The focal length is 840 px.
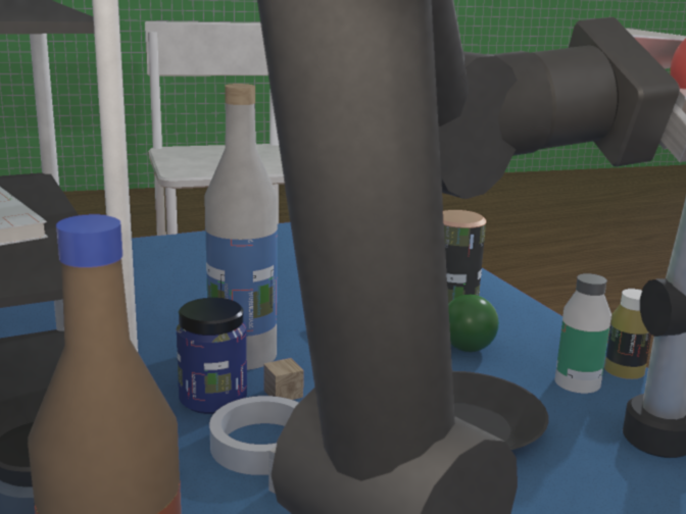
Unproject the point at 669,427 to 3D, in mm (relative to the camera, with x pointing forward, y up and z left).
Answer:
(763, -157, -299)

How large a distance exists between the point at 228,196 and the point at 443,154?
43.8 centimetres

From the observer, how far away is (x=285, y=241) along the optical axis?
1.334 metres

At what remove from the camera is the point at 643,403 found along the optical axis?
0.794 meters

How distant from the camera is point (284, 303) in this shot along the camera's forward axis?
1096 millimetres

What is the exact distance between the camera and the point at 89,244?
40.0 centimetres

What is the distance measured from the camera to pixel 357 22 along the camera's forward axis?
277mm

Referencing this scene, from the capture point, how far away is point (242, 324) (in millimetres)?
827

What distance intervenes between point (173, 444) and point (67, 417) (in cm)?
5.7

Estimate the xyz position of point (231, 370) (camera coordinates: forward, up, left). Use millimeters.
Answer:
(815, -110, 108)

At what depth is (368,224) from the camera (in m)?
0.310

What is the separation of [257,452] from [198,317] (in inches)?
5.81

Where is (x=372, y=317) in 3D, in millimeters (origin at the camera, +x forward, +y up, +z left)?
(328, -24, -11)

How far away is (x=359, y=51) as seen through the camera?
0.922ft

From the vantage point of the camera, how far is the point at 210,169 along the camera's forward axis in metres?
2.458
